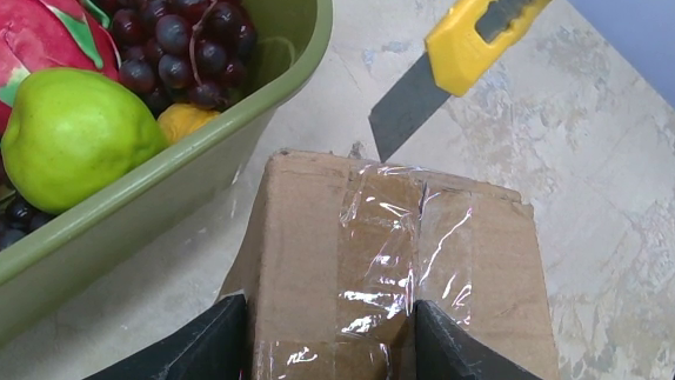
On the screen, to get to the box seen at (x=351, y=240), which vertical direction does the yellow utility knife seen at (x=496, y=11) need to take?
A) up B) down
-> B
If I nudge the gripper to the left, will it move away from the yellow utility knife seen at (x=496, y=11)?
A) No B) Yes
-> B
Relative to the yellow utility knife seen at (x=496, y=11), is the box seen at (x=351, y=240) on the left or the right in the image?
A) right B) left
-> B
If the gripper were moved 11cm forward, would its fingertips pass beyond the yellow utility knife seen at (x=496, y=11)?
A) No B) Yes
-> B
